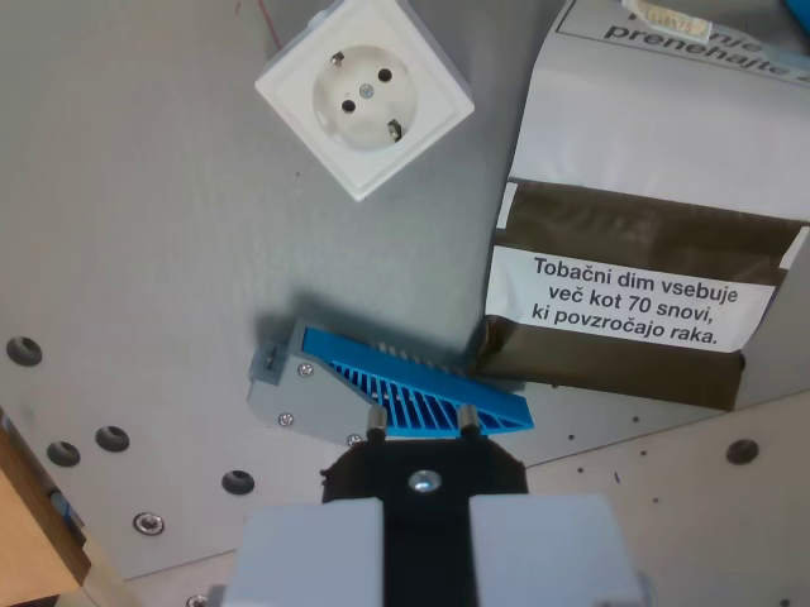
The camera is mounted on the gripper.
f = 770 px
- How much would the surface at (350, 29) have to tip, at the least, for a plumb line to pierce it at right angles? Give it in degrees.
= 15
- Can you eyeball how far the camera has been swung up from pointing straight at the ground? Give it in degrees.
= 27
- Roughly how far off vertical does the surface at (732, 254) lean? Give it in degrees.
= 87
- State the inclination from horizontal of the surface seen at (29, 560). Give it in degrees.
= 3
